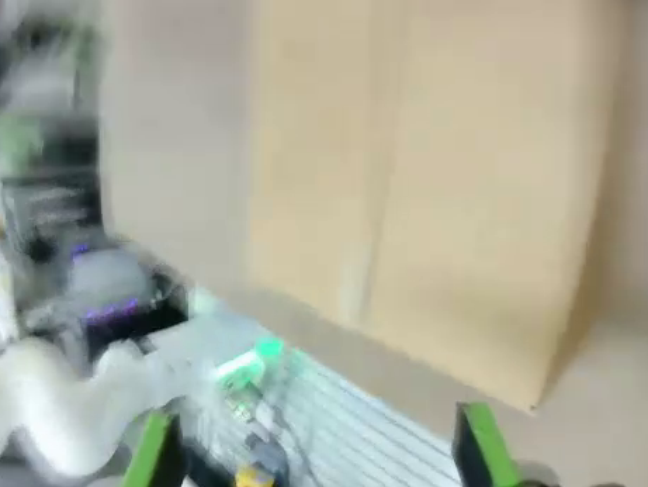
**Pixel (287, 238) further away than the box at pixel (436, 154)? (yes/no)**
yes

